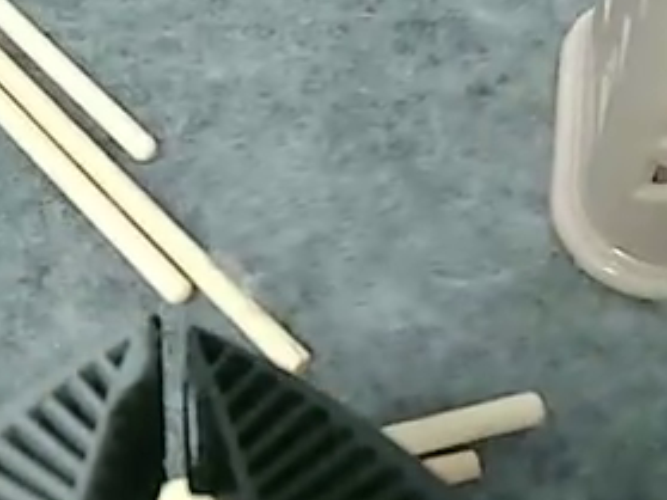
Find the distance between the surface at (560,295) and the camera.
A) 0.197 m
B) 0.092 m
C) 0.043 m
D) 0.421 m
A
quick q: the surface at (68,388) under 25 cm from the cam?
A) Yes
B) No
A
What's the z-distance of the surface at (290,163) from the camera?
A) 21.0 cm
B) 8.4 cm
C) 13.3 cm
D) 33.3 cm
A
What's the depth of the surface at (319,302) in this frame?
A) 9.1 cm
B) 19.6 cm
B
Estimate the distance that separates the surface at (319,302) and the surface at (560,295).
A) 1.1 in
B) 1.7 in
B
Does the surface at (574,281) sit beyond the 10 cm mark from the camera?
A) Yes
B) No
A
